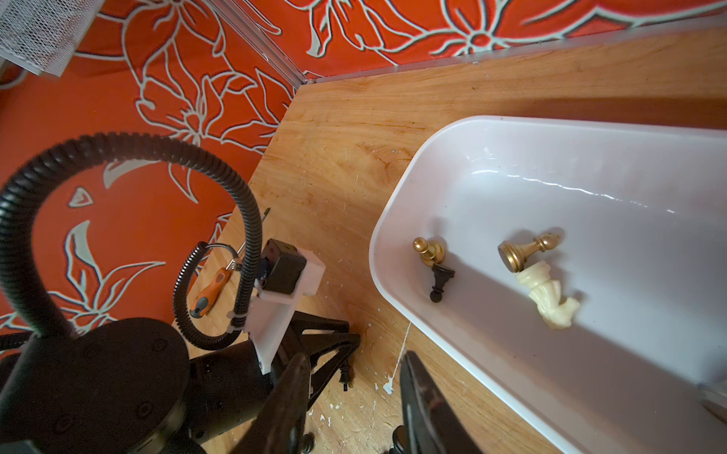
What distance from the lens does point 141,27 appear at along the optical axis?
0.507 m

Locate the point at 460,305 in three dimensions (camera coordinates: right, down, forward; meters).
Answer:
(0.096, 0.072, 0.233)

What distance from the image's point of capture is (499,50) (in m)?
0.312

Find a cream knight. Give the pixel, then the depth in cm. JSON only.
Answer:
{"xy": [548, 299], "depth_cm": 18.1}

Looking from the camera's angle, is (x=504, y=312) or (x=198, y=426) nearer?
(x=198, y=426)

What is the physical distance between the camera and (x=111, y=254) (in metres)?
0.571

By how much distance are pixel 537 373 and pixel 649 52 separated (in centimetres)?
26.2

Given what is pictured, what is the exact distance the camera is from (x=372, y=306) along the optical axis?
29.2cm

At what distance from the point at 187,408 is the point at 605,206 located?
1.065 ft

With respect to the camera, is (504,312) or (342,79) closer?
(504,312)

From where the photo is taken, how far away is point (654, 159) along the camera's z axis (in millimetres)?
150

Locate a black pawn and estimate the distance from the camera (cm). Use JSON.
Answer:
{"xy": [440, 282], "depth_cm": 23.8}

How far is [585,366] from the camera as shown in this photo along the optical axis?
16.9 centimetres

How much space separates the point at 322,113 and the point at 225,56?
292mm

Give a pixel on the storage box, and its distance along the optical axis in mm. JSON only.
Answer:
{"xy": [512, 157], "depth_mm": 226}

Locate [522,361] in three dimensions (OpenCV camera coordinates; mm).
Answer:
(126, 98, 191)

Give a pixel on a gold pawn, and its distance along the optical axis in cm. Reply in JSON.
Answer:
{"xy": [426, 250], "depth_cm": 24.0}

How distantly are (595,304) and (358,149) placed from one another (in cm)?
33.6

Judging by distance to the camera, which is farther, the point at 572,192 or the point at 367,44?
the point at 367,44

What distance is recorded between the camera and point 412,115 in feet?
1.203

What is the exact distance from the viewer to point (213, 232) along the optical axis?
698 mm
